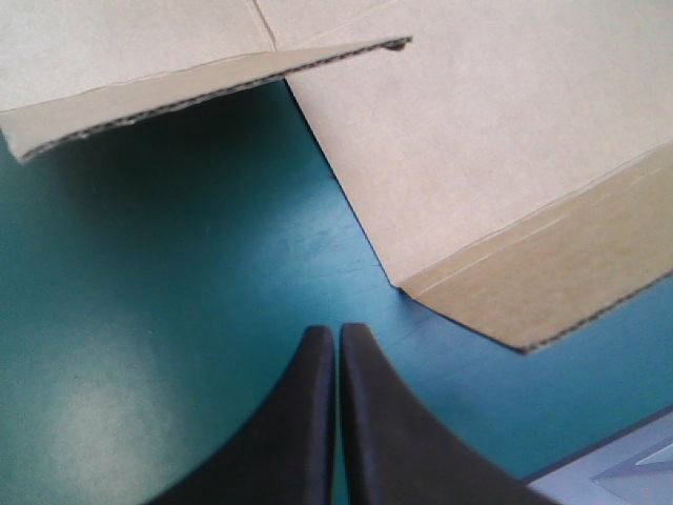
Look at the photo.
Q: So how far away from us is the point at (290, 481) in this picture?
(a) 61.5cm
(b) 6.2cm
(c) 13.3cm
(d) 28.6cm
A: b
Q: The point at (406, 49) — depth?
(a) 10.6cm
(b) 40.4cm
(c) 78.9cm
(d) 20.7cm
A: d
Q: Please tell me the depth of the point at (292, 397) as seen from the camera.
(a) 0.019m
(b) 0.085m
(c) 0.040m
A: b
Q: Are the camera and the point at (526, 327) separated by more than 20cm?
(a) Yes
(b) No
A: b
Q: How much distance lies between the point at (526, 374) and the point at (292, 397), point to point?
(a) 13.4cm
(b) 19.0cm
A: a
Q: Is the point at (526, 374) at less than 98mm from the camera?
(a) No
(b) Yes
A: a
